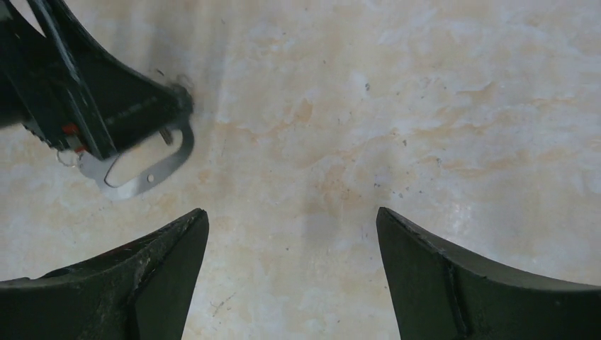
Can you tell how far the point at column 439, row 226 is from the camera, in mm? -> 236 millimetres
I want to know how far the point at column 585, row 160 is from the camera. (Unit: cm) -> 21.5 centimetres
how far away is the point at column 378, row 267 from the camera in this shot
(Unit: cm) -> 24.5 centimetres
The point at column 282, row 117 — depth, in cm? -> 27.5 centimetres
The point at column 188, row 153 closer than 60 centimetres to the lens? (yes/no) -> yes
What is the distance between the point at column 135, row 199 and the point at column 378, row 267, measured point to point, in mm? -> 244 millimetres
